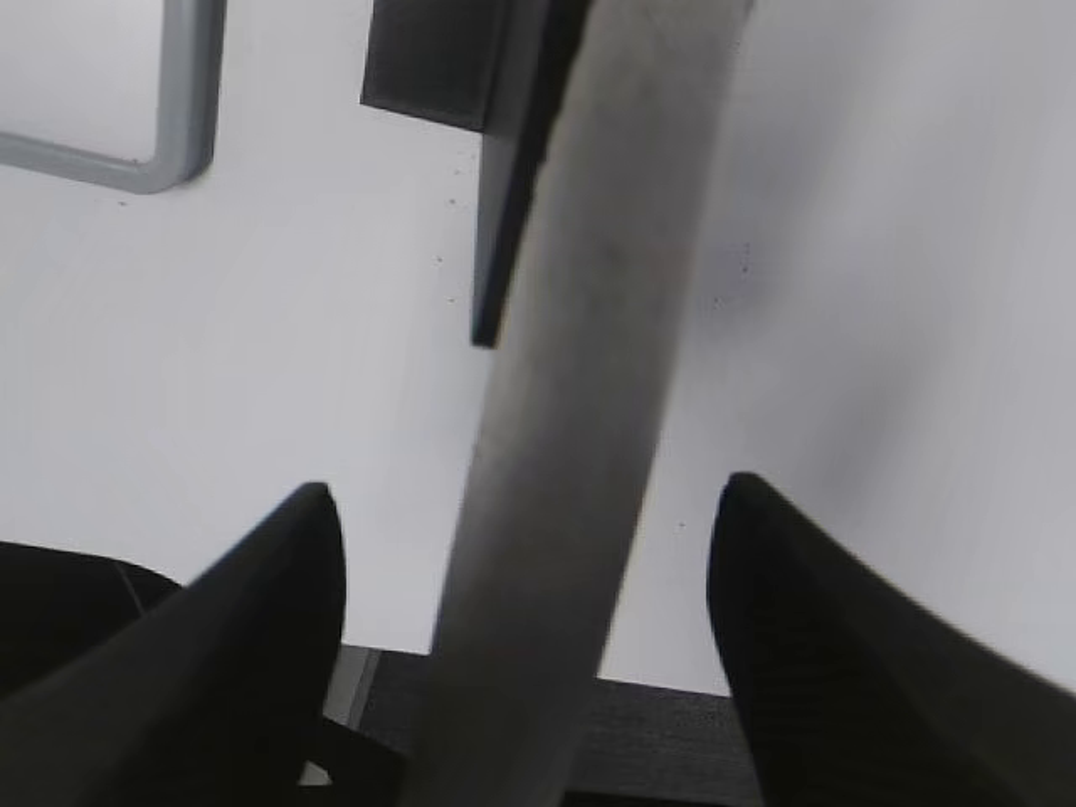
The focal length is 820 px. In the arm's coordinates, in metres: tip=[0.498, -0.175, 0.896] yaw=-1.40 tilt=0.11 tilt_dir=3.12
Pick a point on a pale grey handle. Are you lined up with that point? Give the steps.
Pale grey handle: pixel (192, 32)
Going straight down, the gripper lands at: (533, 545)
Error right in the picture ≈ -0.078 m
Error up in the picture ≈ 0.053 m
Picture right, in the arm's axes = (cos(yaw), sin(yaw)) = (cos(-1.40), sin(-1.40)) = (0.170, -0.985)
Picture up, in the arm's axes = (-sin(yaw), cos(yaw)) = (0.985, 0.170)
Move = error right × picture right + error up × picture up = -0.078 × (0.170, -0.985) + 0.053 × (0.985, 0.170) = (0.039, 0.086) m
Target = tip + move = (0.498, -0.175) + (0.039, 0.086) = (0.537, -0.089) m
Distance to move = √(0.039² + 0.086²) = 0.094 m
Lined up (within 0.02 m)? 0.094 ≥ 0.02, so no
